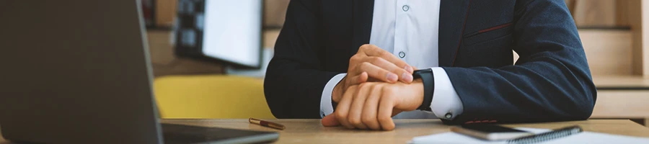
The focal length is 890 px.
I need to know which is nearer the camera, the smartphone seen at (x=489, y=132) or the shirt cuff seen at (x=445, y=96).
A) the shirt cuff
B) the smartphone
B)

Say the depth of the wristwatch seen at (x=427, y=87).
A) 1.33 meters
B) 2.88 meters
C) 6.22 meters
A)

